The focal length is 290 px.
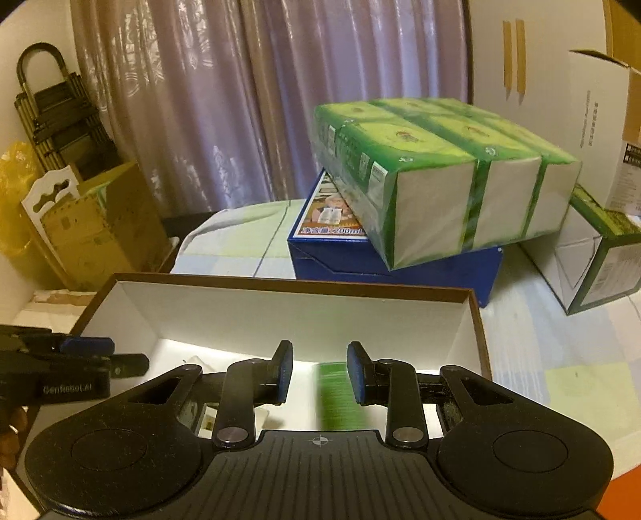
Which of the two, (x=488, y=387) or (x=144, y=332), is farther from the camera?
(x=144, y=332)

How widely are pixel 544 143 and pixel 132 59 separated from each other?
163.9cm

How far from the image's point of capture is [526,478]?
0.037 metres

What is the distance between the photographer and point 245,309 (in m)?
0.254

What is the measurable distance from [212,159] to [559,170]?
4.767ft

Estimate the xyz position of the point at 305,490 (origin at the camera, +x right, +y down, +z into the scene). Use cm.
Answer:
(-0.3, 3.7, 4.3)

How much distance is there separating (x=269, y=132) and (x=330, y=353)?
1.153 meters

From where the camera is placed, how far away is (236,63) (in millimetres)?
1007

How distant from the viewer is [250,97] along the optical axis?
3.626 ft

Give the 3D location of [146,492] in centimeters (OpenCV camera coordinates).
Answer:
(-3.0, 3.8, 3.6)

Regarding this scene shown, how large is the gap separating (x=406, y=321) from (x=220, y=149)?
1381 millimetres

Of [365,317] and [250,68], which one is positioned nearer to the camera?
[365,317]

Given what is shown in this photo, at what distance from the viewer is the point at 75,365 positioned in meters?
0.134

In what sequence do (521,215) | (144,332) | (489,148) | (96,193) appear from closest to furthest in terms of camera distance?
(489,148) → (521,215) → (144,332) → (96,193)

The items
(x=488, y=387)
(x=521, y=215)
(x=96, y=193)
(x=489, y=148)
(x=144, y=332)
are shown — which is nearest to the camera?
(x=488, y=387)

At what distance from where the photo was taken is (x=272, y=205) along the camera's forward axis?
0.546 meters

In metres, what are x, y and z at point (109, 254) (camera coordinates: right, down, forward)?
(-0.710, -0.079, 0.828)

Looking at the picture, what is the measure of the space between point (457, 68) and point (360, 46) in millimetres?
397

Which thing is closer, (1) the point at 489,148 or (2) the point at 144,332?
(1) the point at 489,148

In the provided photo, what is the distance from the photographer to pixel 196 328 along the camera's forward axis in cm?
29.8

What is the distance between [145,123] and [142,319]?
140.3 cm

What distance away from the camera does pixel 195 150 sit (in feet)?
4.301

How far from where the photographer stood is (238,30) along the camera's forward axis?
0.876 meters
